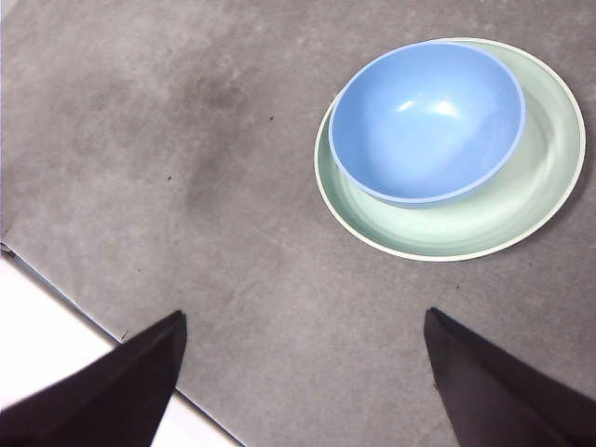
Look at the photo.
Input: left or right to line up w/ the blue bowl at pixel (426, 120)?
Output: right
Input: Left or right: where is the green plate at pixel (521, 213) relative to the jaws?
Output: right
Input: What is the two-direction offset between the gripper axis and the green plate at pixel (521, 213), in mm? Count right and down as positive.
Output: 156, 33
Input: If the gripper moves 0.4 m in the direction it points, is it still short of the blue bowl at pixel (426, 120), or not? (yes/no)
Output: no
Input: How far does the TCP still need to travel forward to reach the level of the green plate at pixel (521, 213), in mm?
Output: 183
